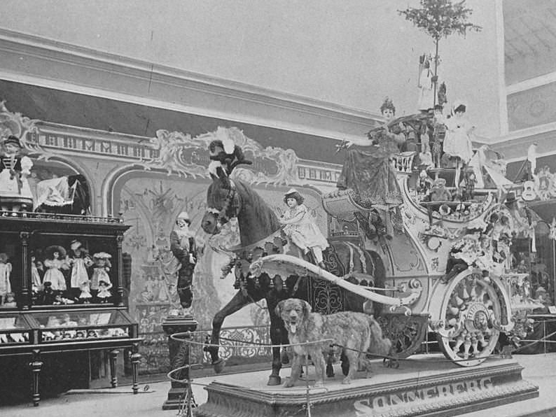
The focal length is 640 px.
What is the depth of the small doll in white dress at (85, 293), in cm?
761.7
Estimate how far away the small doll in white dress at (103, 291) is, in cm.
774.2
